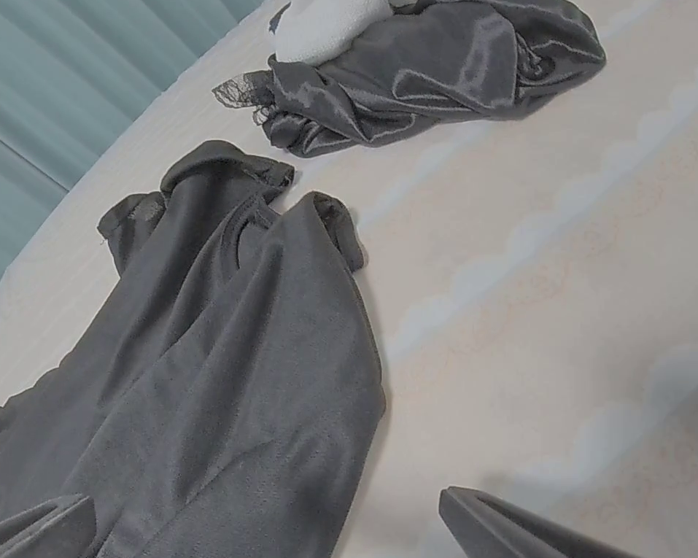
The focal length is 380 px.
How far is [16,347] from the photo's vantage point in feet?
1.431

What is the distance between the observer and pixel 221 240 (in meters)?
0.243

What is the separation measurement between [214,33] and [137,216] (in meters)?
1.298

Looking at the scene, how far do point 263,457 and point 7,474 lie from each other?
0.326m

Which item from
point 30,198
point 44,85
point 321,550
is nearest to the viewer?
point 321,550

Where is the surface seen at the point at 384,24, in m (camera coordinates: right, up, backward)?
(0.031, 0.170, -0.234)

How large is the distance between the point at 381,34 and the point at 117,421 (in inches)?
11.75

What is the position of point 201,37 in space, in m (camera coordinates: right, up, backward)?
(-0.498, 0.911, -1.201)

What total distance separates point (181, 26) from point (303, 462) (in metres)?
1.531

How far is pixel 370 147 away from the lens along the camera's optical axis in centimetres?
23.7

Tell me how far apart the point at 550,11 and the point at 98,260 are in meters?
0.496

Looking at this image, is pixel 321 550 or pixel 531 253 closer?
pixel 321 550

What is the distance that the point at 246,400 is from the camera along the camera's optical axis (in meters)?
0.165

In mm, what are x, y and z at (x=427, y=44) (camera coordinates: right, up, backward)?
(49, 133, -202)

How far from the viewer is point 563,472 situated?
9.7cm

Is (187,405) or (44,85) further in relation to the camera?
(44,85)

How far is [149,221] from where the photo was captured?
0.289 metres

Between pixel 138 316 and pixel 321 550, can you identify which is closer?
pixel 321 550

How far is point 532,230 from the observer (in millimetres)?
149

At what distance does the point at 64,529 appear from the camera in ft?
0.188

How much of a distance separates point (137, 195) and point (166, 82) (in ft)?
4.167

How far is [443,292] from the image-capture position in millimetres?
153

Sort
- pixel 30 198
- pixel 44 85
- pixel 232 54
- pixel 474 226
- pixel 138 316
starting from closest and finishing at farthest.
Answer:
pixel 474 226 < pixel 138 316 < pixel 232 54 < pixel 44 85 < pixel 30 198
